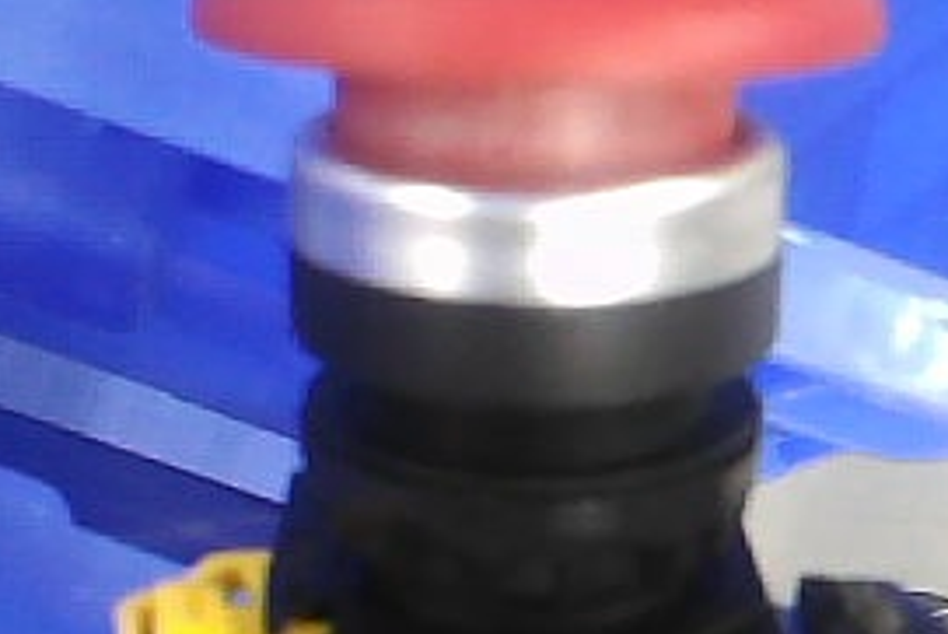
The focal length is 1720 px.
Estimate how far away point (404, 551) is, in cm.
9.7
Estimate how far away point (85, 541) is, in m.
0.146
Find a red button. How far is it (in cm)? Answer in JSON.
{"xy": [512, 40], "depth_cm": 8.6}
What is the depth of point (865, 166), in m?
0.264
